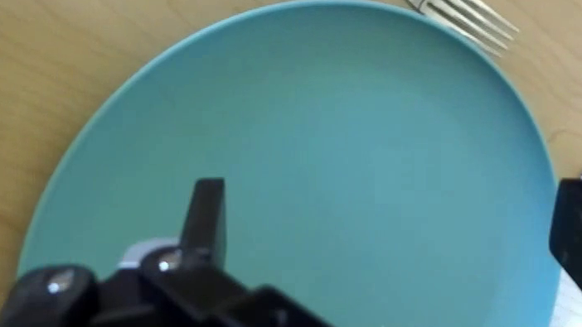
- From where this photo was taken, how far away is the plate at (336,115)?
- 280 mm
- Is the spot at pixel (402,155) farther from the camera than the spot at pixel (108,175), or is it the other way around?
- the spot at pixel (402,155)
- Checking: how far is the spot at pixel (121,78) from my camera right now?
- 245 mm
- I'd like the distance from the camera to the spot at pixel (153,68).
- 236 mm
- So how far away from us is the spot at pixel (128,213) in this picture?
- 253 mm
